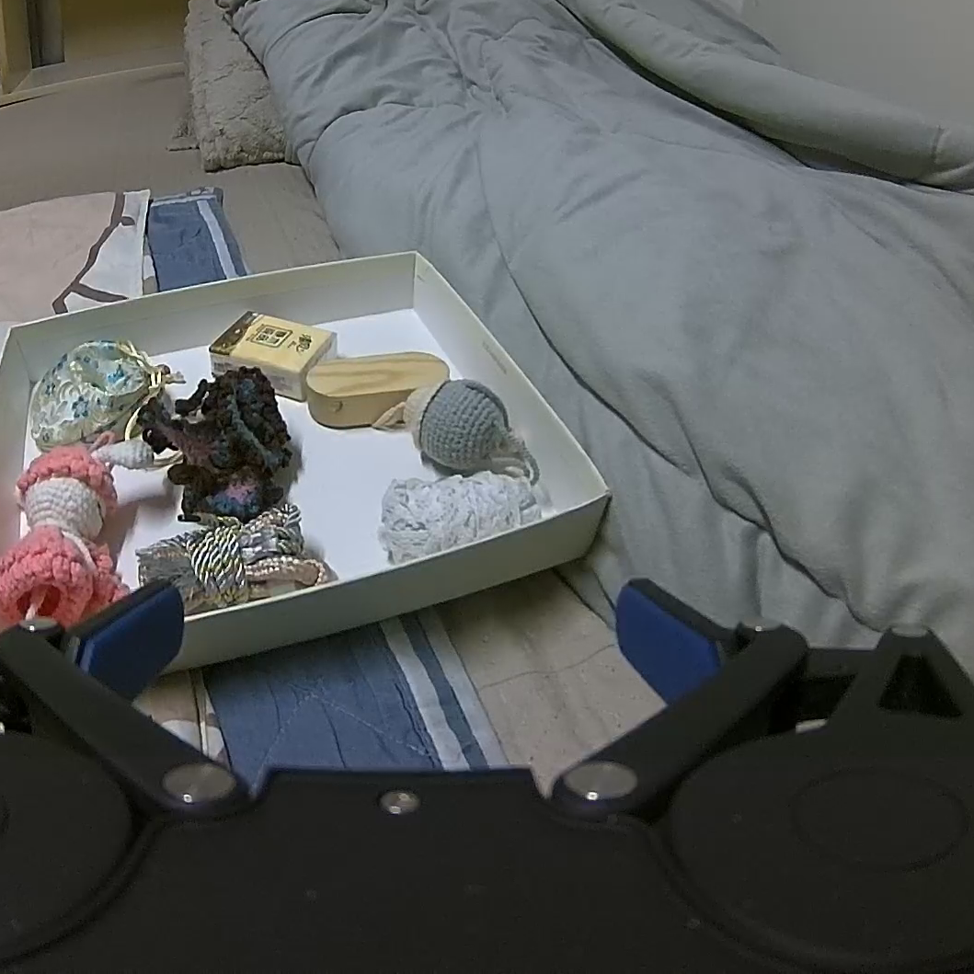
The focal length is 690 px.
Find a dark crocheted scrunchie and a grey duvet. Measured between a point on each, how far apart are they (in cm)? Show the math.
Dark crocheted scrunchie: at (222, 441), depth ≈ 34.9 cm
Grey duvet: at (714, 239), depth ≈ 36.7 cm
Offset across the image ≈ 30.2 cm
Depth offset = 36.7 - 34.9 = 1.8 cm
Distance = sqrt(offset across the image^2 + depth offset^2) = sqrt(30.2^2 + 1.8^2) = 30.3 cm
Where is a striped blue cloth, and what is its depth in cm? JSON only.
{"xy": [318, 699], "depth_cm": 29.1}
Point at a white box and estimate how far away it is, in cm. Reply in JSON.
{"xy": [511, 543], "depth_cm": 31.5}
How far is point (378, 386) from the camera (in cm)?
41.7
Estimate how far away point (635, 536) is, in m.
0.31
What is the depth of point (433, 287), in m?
0.49
